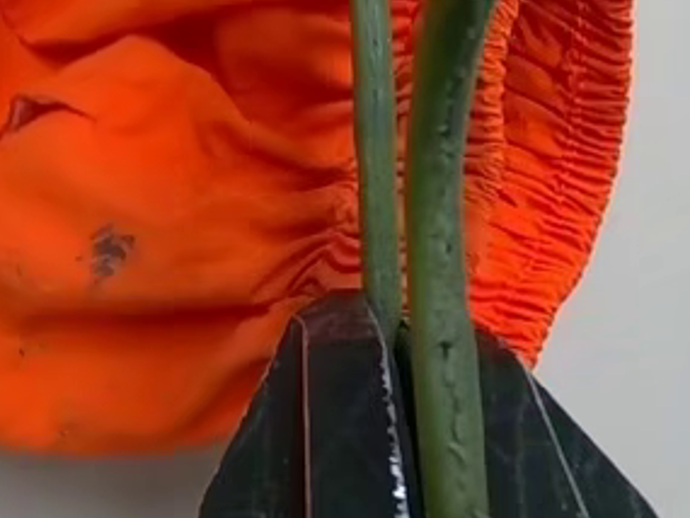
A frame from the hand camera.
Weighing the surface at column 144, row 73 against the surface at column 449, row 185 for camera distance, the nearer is the surface at column 449, row 185.
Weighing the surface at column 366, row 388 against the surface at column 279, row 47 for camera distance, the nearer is the surface at column 366, row 388.
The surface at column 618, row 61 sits 11.7 centimetres from the camera.
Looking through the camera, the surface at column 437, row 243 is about 7.0 centimetres away.
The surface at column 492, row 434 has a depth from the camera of 6.7 centimetres.
